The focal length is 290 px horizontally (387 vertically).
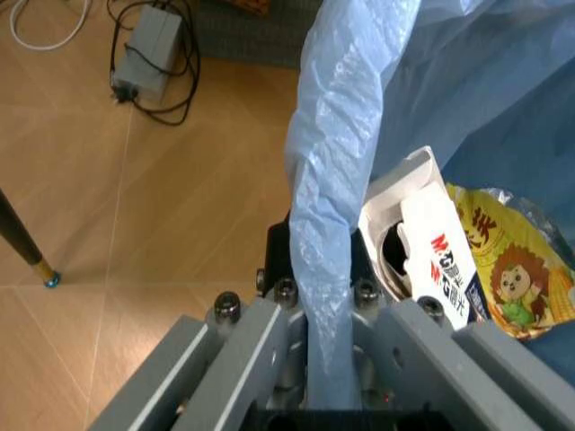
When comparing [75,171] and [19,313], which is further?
[75,171]

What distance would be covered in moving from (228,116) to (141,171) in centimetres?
29.7

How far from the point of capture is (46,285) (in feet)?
2.340

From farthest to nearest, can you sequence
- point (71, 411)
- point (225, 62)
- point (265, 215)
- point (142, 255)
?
point (225, 62) > point (265, 215) > point (142, 255) > point (71, 411)

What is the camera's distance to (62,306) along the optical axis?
0.706 meters

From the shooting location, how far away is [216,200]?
863 millimetres

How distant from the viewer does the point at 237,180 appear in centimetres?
89.6

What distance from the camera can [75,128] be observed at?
85.4 cm

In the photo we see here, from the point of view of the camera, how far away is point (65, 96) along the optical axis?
879 millimetres

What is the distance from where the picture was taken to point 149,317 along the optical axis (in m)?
0.736

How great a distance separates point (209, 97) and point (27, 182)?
535 mm

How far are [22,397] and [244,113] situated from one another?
78.3 centimetres

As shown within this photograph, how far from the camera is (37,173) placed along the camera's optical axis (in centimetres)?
79.4

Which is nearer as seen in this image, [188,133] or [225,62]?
[188,133]

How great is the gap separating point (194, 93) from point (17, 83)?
509 millimetres

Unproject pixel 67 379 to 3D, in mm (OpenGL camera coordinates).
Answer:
(-503, -278, -662)

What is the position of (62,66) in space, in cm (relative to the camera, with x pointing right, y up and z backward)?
(-70.7, 35.4, -90.8)

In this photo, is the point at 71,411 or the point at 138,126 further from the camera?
the point at 138,126

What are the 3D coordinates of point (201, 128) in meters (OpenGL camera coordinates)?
(-0.273, 0.211, -0.928)

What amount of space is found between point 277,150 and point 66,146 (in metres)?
0.615

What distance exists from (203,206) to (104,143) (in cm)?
32.7

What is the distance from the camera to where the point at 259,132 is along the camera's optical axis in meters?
0.959

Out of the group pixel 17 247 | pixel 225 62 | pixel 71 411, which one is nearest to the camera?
pixel 17 247
